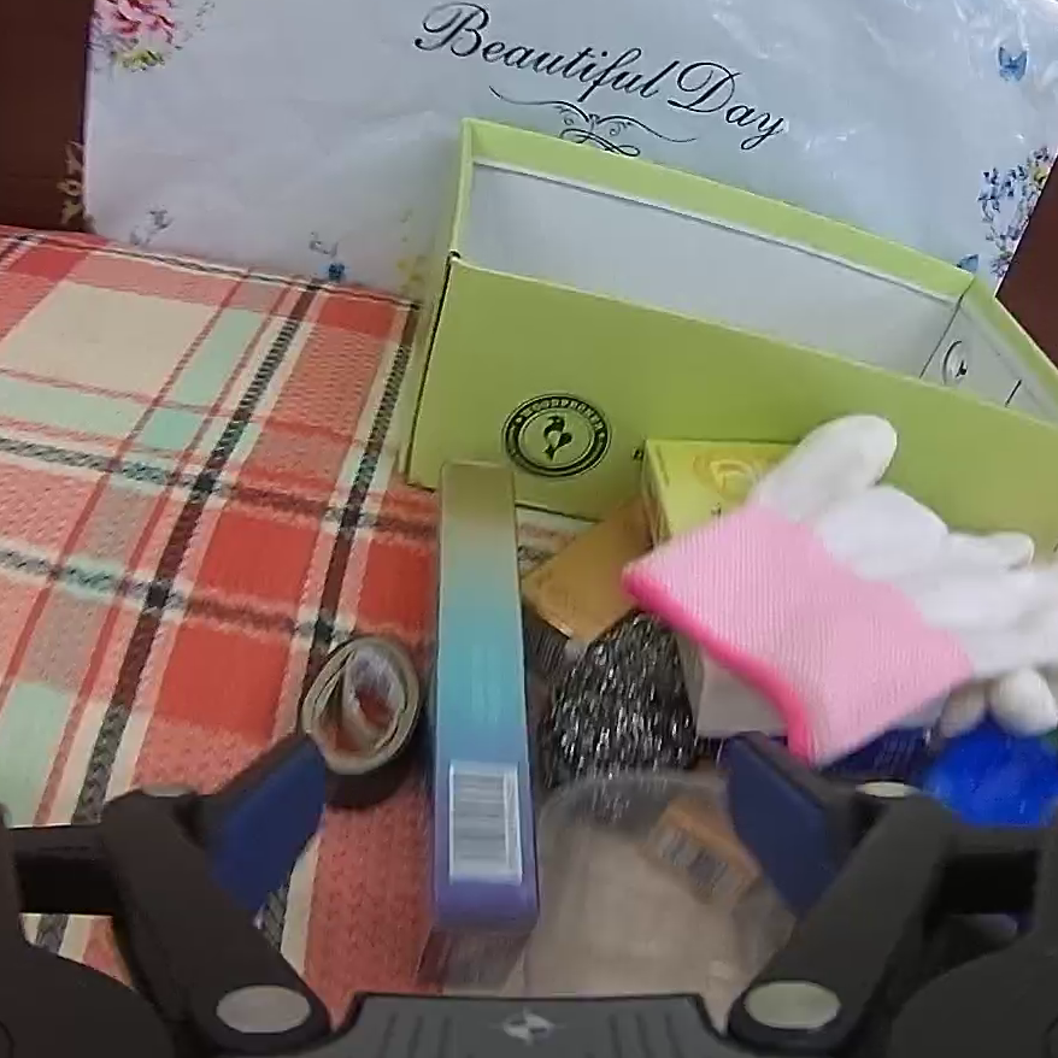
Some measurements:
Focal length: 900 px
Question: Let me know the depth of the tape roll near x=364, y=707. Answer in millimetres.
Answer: 226 millimetres.

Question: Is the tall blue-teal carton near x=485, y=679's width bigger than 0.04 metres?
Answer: No.

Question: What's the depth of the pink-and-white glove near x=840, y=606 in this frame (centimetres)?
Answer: 20.7 centimetres.

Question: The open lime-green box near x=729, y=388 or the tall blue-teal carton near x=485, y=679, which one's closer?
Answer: The tall blue-teal carton.

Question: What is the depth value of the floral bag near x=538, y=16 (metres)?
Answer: 0.347 metres.

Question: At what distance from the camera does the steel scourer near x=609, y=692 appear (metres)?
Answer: 0.220 metres.

